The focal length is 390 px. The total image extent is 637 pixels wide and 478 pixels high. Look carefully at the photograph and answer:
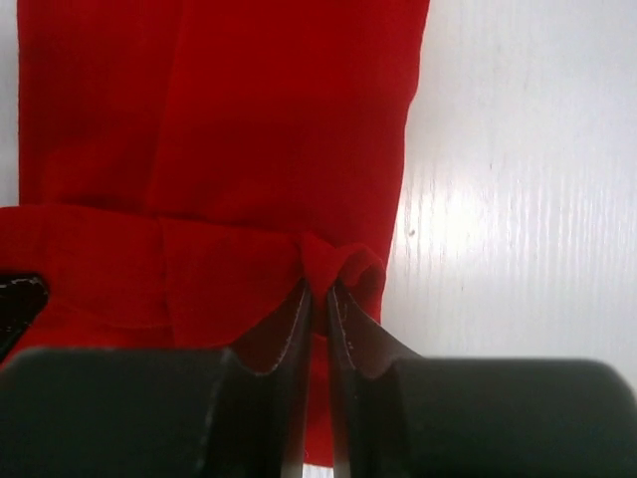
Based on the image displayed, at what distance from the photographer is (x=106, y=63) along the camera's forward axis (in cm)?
17.1

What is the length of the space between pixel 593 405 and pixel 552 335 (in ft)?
0.635

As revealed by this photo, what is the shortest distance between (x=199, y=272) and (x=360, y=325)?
9.3cm

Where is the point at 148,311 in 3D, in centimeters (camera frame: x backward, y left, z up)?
(-16.5, 7.3, -2.8)

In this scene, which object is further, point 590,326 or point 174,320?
point 590,326

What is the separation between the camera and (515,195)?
187 millimetres

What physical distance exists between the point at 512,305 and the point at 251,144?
0.148 metres

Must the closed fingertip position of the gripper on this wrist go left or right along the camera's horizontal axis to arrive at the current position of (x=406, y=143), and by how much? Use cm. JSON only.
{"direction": "right", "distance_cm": 4.2}

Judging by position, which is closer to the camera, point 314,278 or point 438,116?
point 314,278

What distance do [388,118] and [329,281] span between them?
0.081 metres

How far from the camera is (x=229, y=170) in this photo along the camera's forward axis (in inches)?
6.74

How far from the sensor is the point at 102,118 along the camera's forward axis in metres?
0.173

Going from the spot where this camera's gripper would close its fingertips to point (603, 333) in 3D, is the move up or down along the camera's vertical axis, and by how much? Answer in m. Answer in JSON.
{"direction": "down", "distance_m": 0.028}

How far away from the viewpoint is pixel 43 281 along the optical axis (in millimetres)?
136

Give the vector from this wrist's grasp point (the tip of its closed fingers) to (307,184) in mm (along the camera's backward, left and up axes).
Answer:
(-22, 4, 44)

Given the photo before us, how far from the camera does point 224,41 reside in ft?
0.540

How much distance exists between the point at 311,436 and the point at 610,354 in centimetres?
15.8

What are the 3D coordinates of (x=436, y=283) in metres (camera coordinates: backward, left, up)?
(-0.191, -0.057, -0.019)

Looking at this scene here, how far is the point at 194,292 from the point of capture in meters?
0.164

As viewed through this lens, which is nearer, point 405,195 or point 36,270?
point 36,270

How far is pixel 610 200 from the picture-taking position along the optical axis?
18.8cm

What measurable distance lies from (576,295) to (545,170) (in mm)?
65

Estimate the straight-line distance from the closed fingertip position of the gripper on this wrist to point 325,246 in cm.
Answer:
1.9

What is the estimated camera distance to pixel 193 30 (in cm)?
16.5

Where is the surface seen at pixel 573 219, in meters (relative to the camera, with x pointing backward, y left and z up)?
(-0.189, -0.125, 0.012)
